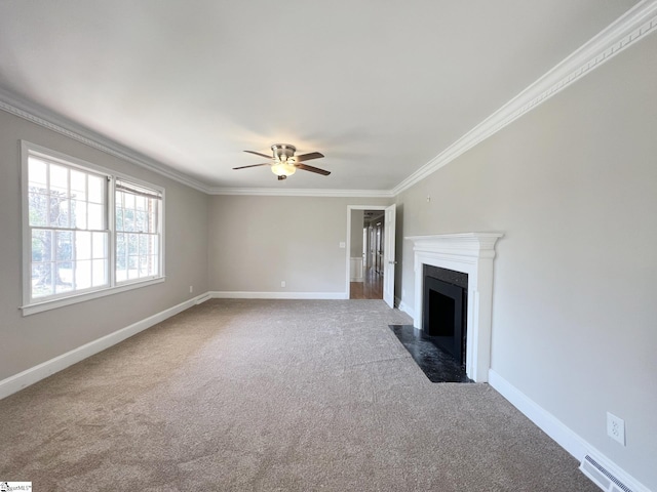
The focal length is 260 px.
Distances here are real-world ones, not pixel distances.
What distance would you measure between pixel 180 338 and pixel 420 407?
303cm

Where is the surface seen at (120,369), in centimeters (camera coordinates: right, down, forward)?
(-208, 124, 263)

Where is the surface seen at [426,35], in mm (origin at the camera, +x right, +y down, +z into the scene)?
(536, -1154, 1443)

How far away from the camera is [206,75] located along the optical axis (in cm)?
182

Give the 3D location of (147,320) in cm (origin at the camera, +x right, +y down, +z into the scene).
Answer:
(-266, 109, 388)

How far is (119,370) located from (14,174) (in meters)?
1.96

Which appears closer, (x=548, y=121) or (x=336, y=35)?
(x=336, y=35)

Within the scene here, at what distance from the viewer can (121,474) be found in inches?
57.3

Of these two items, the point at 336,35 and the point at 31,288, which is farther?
the point at 31,288

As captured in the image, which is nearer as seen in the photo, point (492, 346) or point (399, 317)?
point (492, 346)

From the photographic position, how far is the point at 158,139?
9.99ft

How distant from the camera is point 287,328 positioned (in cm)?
394

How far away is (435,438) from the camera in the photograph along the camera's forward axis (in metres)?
1.75

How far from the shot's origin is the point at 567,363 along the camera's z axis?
5.50ft

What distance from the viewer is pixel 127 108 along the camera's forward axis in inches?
91.0

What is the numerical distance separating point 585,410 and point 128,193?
4959 mm

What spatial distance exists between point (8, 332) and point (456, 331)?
4.12 m

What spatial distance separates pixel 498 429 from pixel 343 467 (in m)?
1.15

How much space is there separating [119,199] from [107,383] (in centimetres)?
226

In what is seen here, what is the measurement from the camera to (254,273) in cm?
593

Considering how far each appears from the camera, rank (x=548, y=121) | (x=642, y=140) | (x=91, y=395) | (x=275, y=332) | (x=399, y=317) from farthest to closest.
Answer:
(x=399, y=317)
(x=275, y=332)
(x=91, y=395)
(x=548, y=121)
(x=642, y=140)

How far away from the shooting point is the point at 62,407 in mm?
2021

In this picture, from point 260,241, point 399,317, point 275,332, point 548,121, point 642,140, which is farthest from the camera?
point 260,241
